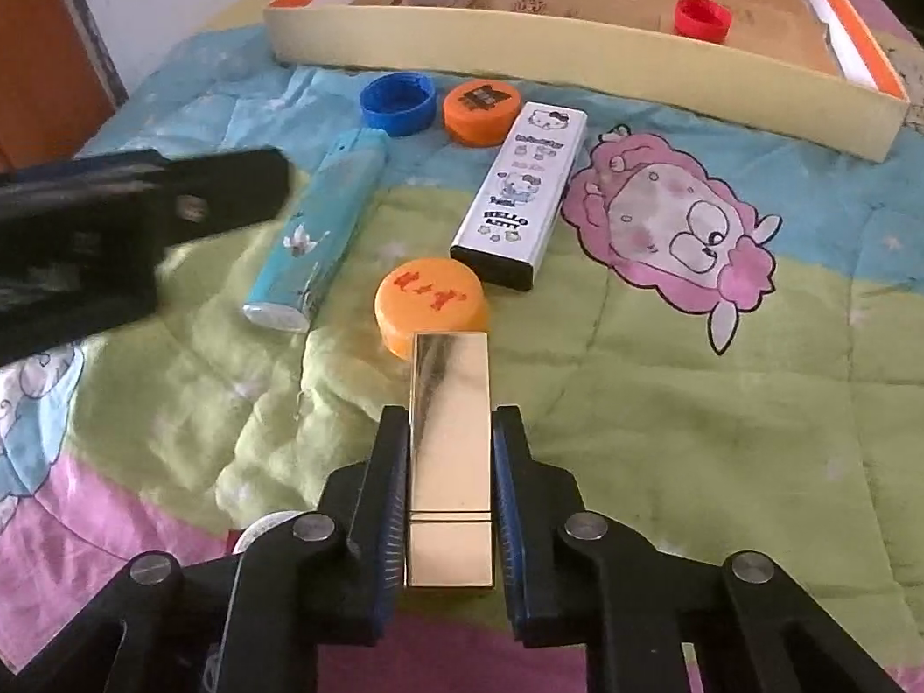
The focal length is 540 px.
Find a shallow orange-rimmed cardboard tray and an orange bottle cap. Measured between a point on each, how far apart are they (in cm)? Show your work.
Shallow orange-rimmed cardboard tray: pixel (850, 111), depth: about 16.7 cm
Orange bottle cap: pixel (432, 293), depth: about 14.1 cm
Gap across the image: about 18.1 cm
Depth gap = 16.7 - 14.1 = 2.6 cm
Distance = sqrt(gap across the image^2 + depth gap^2) = sqrt(18.1^2 + 2.6^2) = 18.3 cm
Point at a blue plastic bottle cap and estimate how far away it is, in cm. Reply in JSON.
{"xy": [399, 103], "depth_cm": 21.6}
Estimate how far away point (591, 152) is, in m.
0.187
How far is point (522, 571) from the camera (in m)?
0.067
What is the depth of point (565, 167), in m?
0.170
